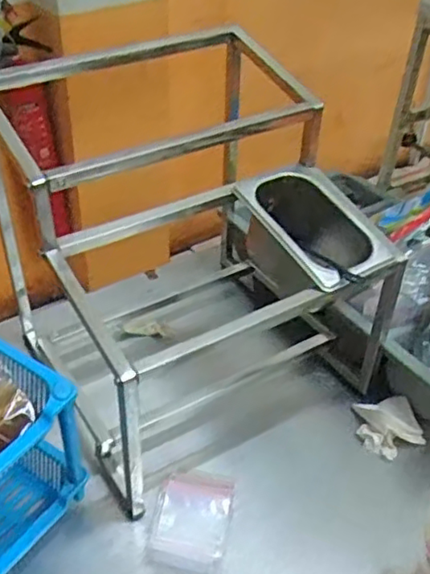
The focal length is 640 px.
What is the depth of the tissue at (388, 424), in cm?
81.3
